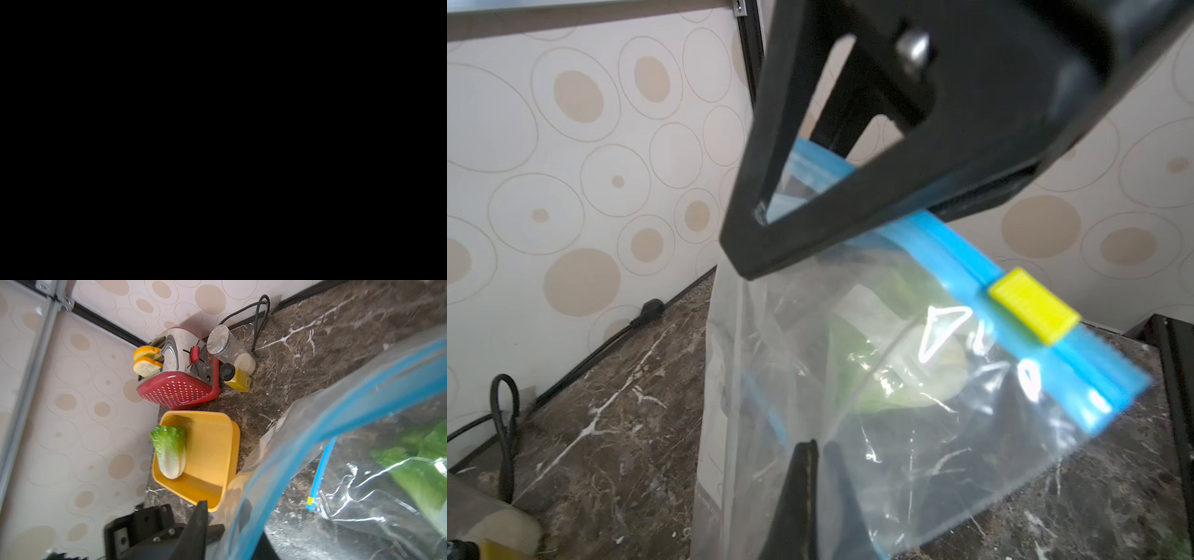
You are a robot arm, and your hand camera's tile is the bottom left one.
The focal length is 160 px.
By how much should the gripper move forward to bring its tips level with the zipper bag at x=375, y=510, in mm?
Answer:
99 mm
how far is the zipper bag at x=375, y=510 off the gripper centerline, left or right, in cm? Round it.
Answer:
right by 24 cm
